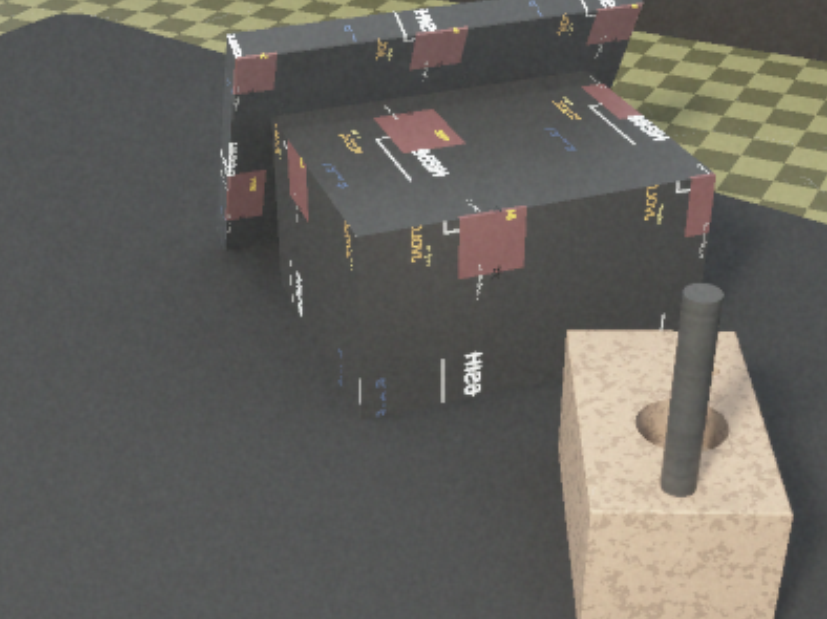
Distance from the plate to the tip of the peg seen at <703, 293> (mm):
49
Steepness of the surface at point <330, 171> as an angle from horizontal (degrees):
0
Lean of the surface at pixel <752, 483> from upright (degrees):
90
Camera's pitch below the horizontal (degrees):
31
